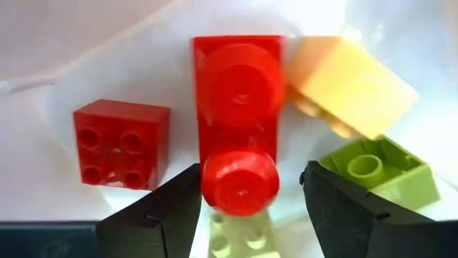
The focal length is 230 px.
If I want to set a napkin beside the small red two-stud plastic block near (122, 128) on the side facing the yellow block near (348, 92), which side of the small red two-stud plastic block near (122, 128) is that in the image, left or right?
Right.
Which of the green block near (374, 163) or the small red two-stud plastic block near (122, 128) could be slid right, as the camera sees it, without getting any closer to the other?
The green block.
